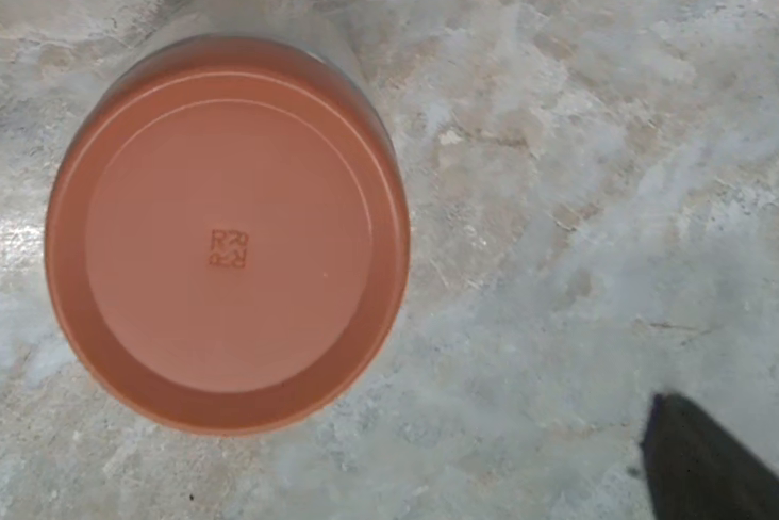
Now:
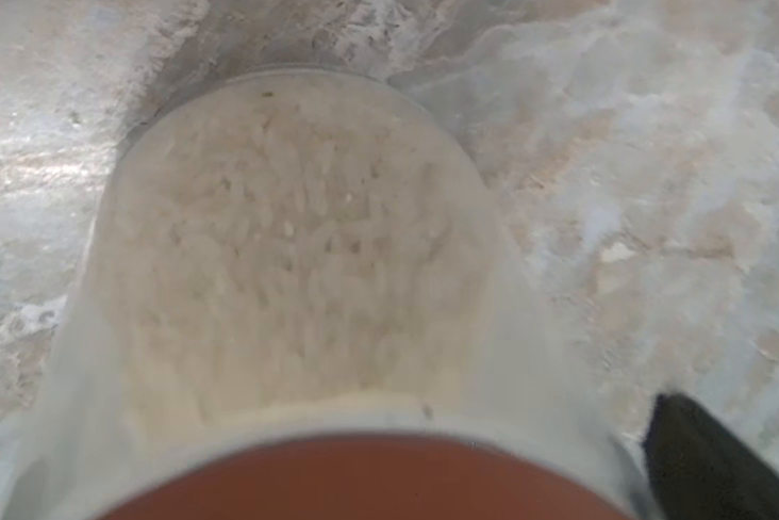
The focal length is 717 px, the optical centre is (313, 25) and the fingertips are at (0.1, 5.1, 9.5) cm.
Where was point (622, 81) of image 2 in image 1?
[441, 19]
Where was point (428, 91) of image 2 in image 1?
[324, 18]
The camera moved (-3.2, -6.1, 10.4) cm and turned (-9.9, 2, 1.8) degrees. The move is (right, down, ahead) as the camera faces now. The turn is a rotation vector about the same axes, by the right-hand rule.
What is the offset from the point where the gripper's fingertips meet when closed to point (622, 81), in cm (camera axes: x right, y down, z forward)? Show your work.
Match in image 1: (441, 19)
Lens distortion: small
Corrected for the turn = (441, 19) rotated by (9.9, -2, -1.8) degrees = (415, -110)
Parallax in x = 415 − 622 = -207 px
Pixels from centre = 415 − 313 = 102 px
Depth = (focal length × move right − pixels from centre × move ahead) / parallax = (717 × (-3.2) − 102 × 10.4) / (-207) = (-2294.4 − 1060.8) / (-207) = -3355.2 / (-207) = 16.2 cm
Right of the camera = (x − centre x) × depth / focal length = (622 − 313) × 16.2 / 717 = 7.0 cm
Down from the camera = (y − centre y) × depth / focal length = (81 − 25) × 16.2 / 717 = 1.3 cm
Offset = (right, down, depth) − fingertips = (7.0, 1.3, 16.2) − (0.1, 5.1, 9.5) = (6.9, -3.8, 6.7) cm
Between the fingers? no
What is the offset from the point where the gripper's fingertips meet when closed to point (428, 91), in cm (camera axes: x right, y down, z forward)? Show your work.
Match in image 1: (324, 18)
Lens distortion: small
Corrected for the turn = (324, 18) rotated by (9.9, -2, -1.8) degrees = (297, -107)
Parallax in y = -107 − 91 = -198 px
Pixels from centre = -107 − 25 = -132 px
Depth = (focal length × move down − pixels from centre × move ahead) / parallax = (717 × (-6.1) − (-132) × 10.4) / (-198) = (-4373.7 − (-1372.8)) / (-198) = -3000.9 / (-198) = 15.2 cm
Right of the camera = (x − centre x) × depth / focal length = (428 − 313) × 15.2 / 717 = 2.4 cm
Down from the camera = (y − centre y) × depth / focal length = (91 − 25) × 15.2 / 717 = 1.4 cm
Offset = (right, down, depth) − fingertips = (2.4, 1.4, 15.2) − (0.1, 5.1, 9.5) = (2.3, -3.7, 5.7) cm
Between the fingers? no
